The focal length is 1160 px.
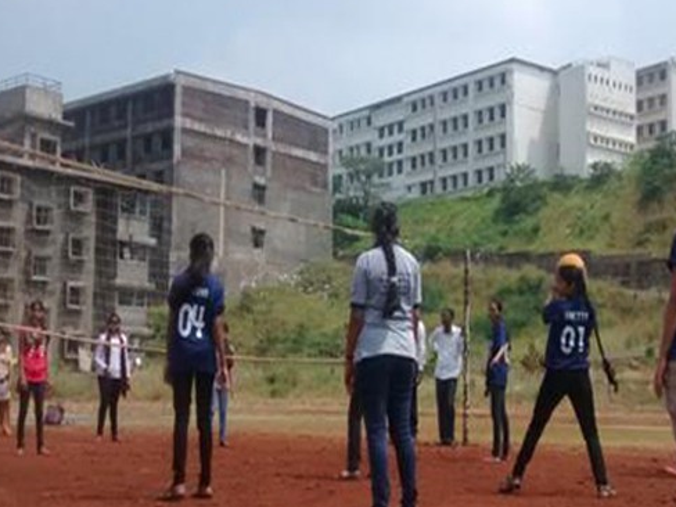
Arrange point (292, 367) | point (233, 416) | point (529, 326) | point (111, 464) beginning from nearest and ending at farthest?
point (111, 464) < point (233, 416) < point (292, 367) < point (529, 326)

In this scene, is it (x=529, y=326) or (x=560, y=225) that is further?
(x=560, y=225)

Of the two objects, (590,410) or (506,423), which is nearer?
(590,410)

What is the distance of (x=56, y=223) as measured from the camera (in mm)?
52892

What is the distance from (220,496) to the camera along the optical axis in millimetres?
9322

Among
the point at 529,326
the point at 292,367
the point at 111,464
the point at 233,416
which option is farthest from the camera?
the point at 529,326

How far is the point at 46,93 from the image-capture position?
57923 mm

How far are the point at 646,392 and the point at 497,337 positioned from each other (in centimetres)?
2216

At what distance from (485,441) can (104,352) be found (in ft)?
20.8

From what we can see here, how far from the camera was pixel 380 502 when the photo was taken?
7.18 meters

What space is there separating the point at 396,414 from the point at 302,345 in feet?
154

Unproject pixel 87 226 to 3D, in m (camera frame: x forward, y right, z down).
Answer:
(54.14, -11.61, -1.25)

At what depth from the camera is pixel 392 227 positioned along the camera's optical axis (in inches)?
305

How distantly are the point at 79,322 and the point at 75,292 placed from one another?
136 centimetres

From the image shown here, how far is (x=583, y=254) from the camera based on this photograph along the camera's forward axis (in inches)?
2618

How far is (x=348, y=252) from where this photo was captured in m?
75.3

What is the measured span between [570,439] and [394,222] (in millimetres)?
13889

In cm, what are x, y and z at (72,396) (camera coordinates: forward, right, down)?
(3636, -831, 449)

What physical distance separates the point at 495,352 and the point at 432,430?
9.55 meters

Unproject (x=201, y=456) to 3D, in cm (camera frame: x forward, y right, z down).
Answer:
(907, -107, 159)

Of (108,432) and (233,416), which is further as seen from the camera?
(233,416)

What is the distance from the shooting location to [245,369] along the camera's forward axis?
148 feet

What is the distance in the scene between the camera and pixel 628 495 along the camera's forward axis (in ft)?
32.8
